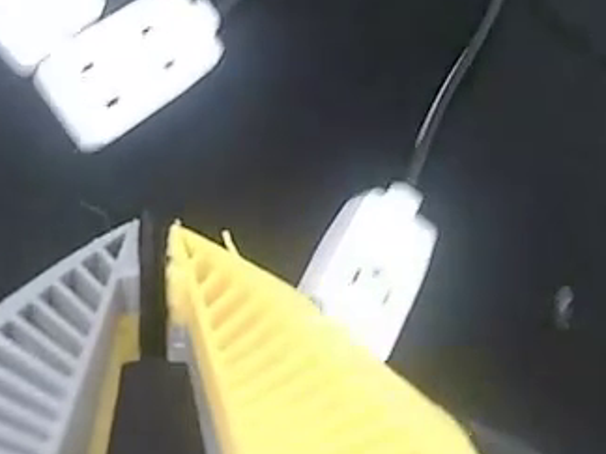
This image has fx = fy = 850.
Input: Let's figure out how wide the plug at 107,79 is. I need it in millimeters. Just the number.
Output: 30
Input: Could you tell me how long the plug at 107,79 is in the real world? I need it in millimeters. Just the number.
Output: 58
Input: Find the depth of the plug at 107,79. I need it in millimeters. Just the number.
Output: 240
